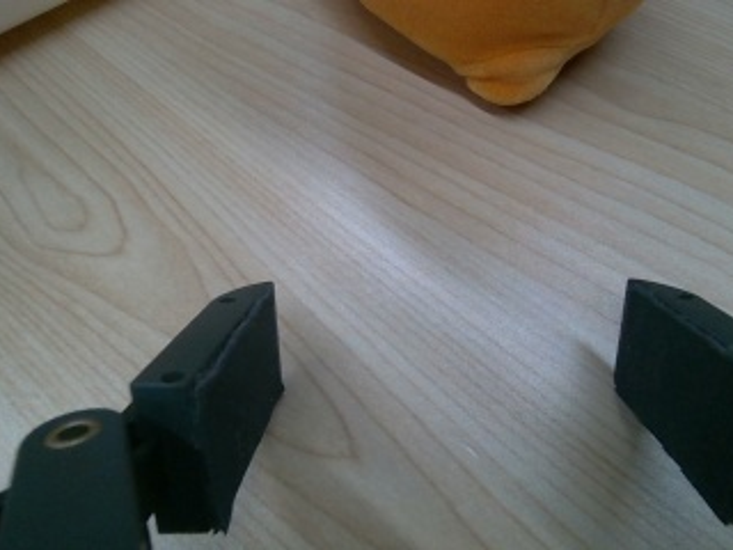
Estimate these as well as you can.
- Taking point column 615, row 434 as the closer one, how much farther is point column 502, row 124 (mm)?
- The offset in depth of point column 502, row 124 relative to point column 615, row 434 is 44 mm.
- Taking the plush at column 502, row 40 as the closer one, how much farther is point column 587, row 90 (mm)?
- The offset in depth of point column 587, row 90 relative to the plush at column 502, row 40 is 22 mm.
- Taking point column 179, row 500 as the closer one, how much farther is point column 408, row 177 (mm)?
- The offset in depth of point column 408, row 177 relative to point column 179, row 500 is 70 mm.
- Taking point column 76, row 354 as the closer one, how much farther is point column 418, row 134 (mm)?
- The offset in depth of point column 418, row 134 relative to point column 76, row 354 is 26 mm.
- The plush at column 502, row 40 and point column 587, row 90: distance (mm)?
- The plush at column 502, row 40 and point column 587, row 90 sit about 40 mm from each other.
